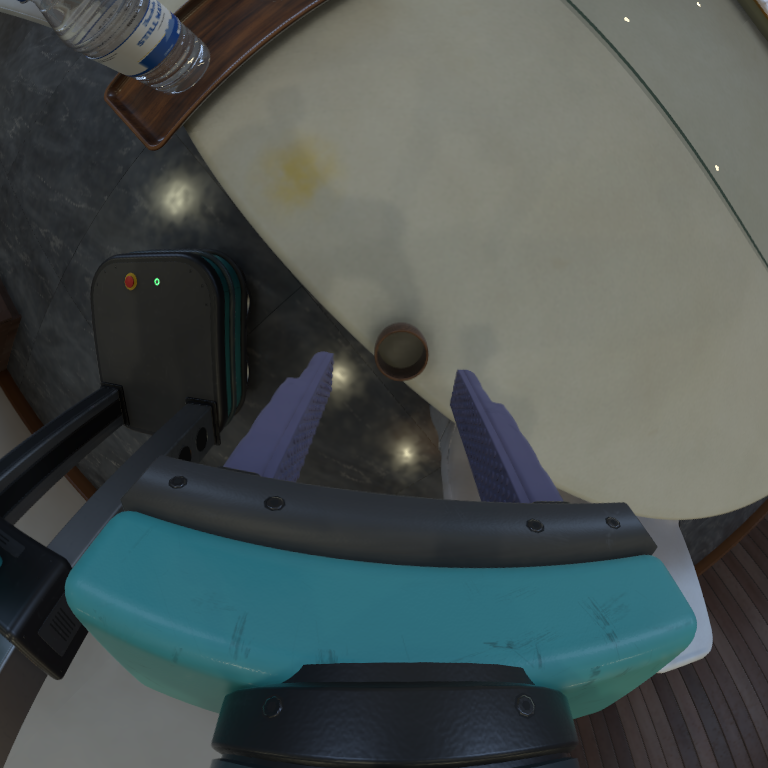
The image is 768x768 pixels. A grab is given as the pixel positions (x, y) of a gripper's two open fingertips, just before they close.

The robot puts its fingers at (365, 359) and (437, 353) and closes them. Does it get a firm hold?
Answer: Yes

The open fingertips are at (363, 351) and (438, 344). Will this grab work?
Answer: Yes

